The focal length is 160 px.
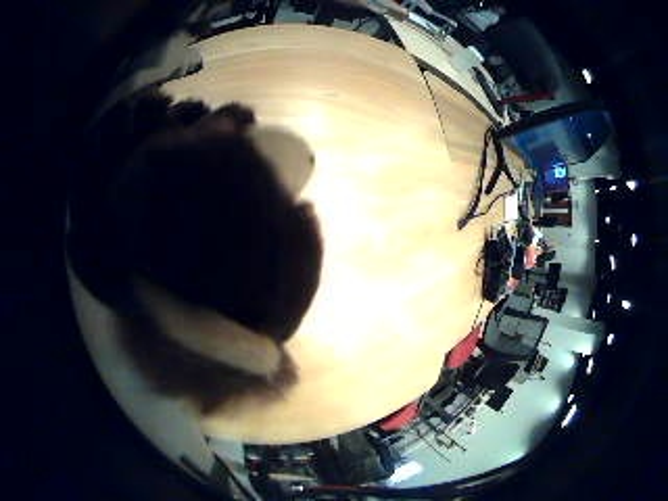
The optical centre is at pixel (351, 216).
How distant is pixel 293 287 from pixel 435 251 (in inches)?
7.16

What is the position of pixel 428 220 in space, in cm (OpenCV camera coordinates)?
(10.3, -1.2, 19.0)

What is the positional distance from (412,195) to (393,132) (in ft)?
0.264

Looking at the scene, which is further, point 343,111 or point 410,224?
point 410,224

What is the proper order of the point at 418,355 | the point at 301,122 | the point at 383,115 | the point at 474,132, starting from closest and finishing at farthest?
the point at 301,122
the point at 383,115
the point at 418,355
the point at 474,132

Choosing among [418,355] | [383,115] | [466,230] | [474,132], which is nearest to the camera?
[383,115]

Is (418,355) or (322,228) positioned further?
(418,355)

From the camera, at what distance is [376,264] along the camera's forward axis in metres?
0.164

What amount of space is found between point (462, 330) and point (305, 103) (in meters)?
0.597

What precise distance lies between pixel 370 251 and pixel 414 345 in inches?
7.05

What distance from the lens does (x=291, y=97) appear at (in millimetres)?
123

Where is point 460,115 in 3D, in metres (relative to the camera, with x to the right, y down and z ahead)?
(0.295, -0.304, 0.299)

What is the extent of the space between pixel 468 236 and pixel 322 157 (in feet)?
1.158

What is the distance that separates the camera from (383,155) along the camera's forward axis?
162 millimetres

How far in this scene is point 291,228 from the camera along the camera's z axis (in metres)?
0.131

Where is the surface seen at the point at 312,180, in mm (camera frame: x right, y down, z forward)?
(-35, -45, 137)

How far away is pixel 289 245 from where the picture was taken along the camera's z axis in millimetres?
131

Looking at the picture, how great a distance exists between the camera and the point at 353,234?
0.502 feet

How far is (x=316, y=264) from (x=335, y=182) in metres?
0.078

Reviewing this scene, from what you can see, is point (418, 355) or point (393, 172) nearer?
point (393, 172)

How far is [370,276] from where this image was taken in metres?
0.162

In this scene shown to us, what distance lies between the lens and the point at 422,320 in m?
0.197

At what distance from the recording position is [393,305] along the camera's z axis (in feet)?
0.576
